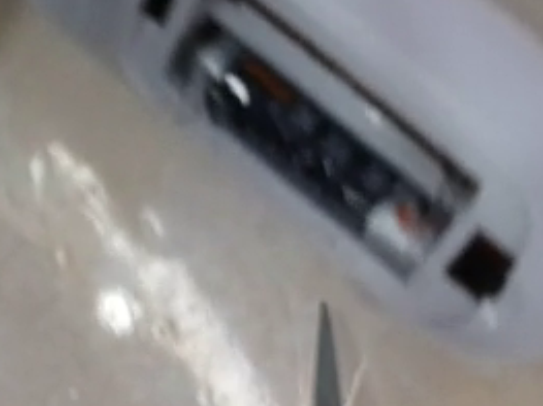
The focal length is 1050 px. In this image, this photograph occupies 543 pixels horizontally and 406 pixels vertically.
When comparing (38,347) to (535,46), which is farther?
(38,347)

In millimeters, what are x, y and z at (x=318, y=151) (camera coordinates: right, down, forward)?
(6, -7, 144)

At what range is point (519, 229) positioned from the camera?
0.13m

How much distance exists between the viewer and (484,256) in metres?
0.14

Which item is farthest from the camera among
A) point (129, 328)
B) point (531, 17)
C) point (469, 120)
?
point (129, 328)

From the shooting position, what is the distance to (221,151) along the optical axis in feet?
0.50

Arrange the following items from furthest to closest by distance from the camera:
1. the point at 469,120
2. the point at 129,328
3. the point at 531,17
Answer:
the point at 129,328, the point at 531,17, the point at 469,120

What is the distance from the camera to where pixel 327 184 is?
0.14 metres

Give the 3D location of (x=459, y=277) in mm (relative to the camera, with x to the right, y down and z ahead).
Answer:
(25, 10, 140)

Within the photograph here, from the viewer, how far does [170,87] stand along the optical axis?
0.15 m

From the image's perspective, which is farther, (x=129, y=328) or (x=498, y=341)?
(x=129, y=328)

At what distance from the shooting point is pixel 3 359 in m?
0.19

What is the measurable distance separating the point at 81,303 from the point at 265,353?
0.04 meters

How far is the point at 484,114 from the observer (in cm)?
12.9

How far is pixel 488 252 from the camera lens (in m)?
0.14

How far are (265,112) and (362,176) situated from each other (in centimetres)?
1.6

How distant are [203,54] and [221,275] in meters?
0.04

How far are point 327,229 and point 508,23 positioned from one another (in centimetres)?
3.8

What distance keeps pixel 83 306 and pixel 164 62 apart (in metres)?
0.05

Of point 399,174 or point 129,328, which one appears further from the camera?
point 129,328

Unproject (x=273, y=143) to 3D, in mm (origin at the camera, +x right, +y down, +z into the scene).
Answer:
(0, -8, 147)

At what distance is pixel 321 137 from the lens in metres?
0.14

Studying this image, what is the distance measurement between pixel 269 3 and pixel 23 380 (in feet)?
0.30
